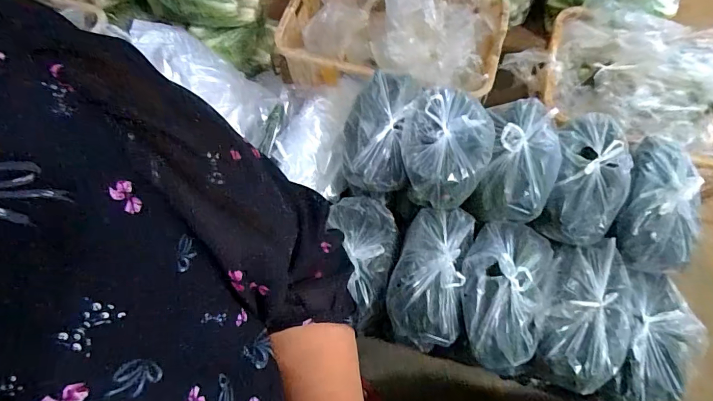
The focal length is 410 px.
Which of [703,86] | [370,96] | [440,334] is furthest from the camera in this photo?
[703,86]

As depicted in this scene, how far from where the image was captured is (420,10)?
1.260 m

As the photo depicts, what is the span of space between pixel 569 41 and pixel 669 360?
0.941 meters

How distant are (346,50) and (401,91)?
0.475m

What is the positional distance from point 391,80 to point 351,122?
0.492 ft

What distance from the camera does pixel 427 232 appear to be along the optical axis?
0.956 m

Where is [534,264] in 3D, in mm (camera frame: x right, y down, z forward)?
(413, 147, 940)

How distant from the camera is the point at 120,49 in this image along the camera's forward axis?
163mm

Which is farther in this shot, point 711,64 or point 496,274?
point 711,64

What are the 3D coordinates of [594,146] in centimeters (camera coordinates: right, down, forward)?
(58.1, -13.1, 98.8)

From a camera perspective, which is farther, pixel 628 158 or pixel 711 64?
pixel 711 64

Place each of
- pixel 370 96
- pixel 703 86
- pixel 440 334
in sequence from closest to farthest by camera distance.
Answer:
pixel 440 334 → pixel 370 96 → pixel 703 86

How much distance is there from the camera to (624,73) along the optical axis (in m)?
1.244

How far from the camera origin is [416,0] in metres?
1.285

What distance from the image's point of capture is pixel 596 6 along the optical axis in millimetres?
1259

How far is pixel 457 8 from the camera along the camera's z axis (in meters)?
1.261

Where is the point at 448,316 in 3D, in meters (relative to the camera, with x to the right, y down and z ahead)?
(0.206, 0.259, 0.907)

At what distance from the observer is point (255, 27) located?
134.0cm

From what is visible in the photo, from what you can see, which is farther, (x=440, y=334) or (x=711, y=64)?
(x=711, y=64)

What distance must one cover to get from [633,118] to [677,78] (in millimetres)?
149

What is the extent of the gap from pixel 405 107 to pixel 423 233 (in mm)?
316

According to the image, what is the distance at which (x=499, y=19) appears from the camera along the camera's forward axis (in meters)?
1.321

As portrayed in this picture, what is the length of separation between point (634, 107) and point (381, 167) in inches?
31.93
